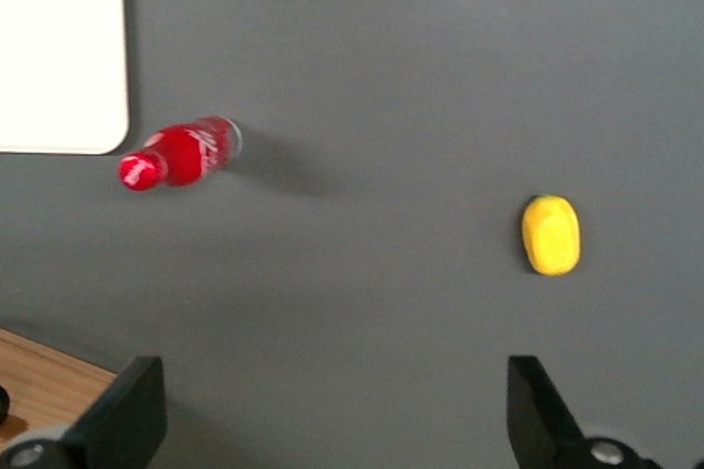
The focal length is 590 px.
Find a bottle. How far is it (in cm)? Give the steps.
Position in the image: (182, 152)
Endpoints: (170, 126), (189, 182)
Size in the image = sqrt((189 - 170)^2 + (182 - 126)^2) = 59 px
Actual size ≈ 4.8 cm
Distance from the camera = focal length * actual size / size in the image = 590 * 4.8 / 59 = 48.0 cm
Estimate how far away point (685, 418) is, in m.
0.620
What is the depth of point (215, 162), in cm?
51.7
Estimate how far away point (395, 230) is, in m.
0.598
